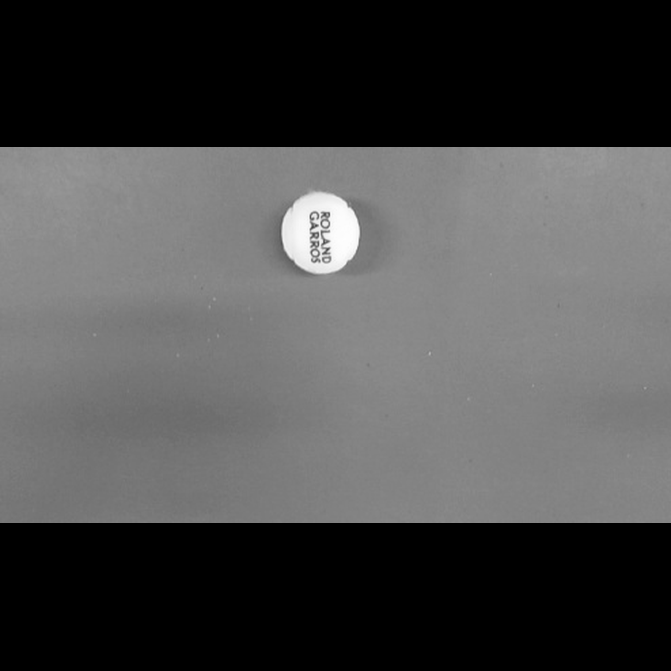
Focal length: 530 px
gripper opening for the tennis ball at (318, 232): 68 mm
